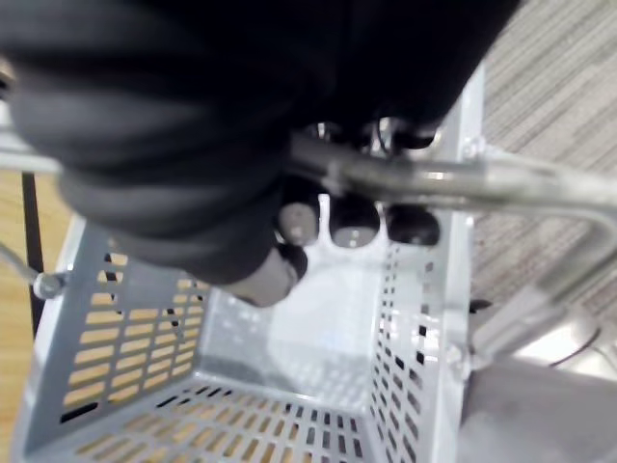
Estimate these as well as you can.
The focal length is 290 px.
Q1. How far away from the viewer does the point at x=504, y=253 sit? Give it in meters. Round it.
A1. 0.53m

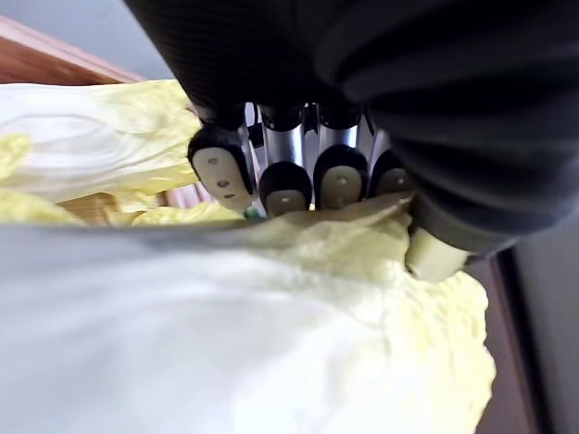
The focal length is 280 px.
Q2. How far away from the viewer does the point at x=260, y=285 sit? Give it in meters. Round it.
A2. 0.08m

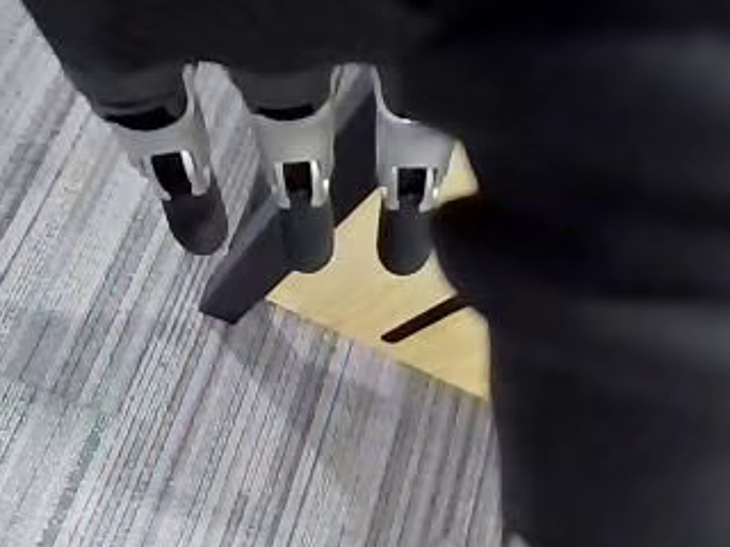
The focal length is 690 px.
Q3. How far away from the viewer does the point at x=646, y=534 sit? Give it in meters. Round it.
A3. 0.07m

